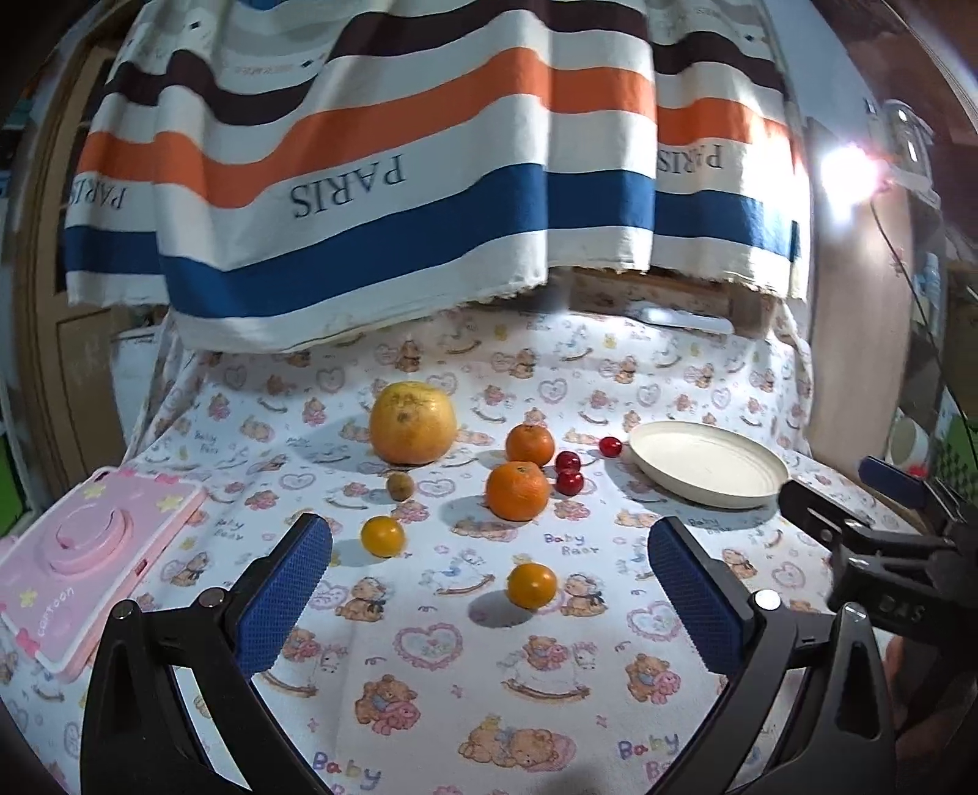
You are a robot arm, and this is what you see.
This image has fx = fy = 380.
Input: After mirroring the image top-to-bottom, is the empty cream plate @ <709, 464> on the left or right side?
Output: right
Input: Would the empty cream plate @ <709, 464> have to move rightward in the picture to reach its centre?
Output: no
